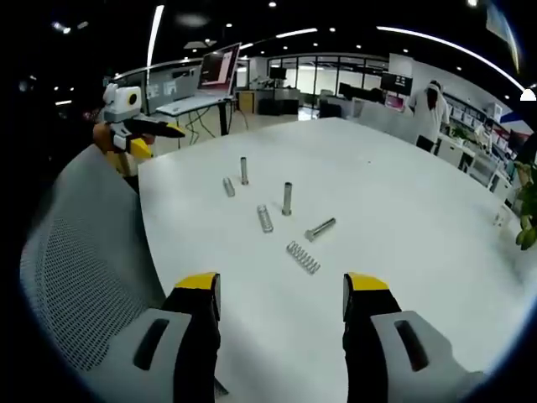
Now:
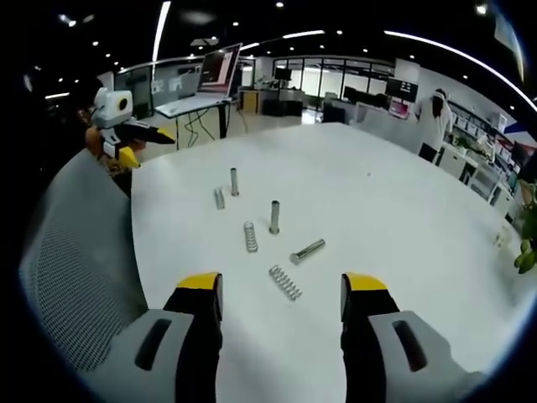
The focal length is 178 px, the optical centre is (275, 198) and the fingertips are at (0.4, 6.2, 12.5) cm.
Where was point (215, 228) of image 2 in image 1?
[228, 214]
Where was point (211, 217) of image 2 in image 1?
[222, 205]
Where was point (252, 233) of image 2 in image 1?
[266, 215]
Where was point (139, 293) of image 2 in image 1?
[154, 284]
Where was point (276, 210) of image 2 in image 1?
[289, 192]
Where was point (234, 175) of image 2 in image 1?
[244, 164]
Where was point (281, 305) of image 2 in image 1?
[295, 284]
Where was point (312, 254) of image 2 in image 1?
[325, 231]
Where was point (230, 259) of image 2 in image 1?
[245, 241]
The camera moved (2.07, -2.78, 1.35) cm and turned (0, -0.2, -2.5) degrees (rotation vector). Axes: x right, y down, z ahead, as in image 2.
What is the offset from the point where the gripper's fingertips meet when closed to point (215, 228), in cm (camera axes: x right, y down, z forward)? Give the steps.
Same point in image 1: (228, 214)
Lens distortion: too large to triangulate
Depth: about 28.8 cm
Right of the camera: about -10.2 cm
Down from the camera: about 5.1 cm
From the fingertips = (right, down, depth) - fingertips = (-10.2, 5.1, 28.8) - (0.4, 6.2, 12.5) = (-10.6, -1.1, 16.3) cm
Would closing now pinch that exact spot? no
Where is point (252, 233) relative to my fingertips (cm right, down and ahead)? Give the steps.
Same point in image 1: (266, 215)
Lens distortion: small
Corrected for the turn = (266, 215) rotated by (0, 0.2, 2.5) degrees = (266, 215)
Shift in y = 215 - 233 = -18 px
Pixels from centre = 215 - 198 = 17 px
Depth = (focal length * move down - pixels from centre * move ahead) / shift = (178 * (-2.78) - 17 * 1.35) / (-18) = (-494.84 - 22.95) / (-18) = -517.79 / (-18) = 28.8 cm
Right of the camera = (x - centre x) * depth / focal length = (252 - 275) * 28.8 / 178 = -3.7 cm
Down from the camera = (y - centre y) * depth / focal length = (233 - 198) * 28.8 / 178 = 5.7 cm
From the fingertips = (right, down, depth) - fingertips = (-3.7, 5.7, 28.8) - (0.4, 6.2, 12.5) = (-4.1, -0.5, 16.3) cm
Would closing now pinch that exact spot? no
